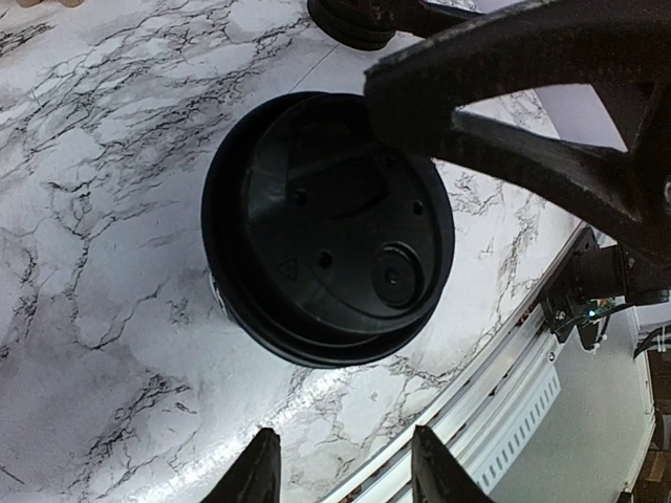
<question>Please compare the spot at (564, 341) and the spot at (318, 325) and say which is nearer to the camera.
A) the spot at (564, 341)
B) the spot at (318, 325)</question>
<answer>B</answer>
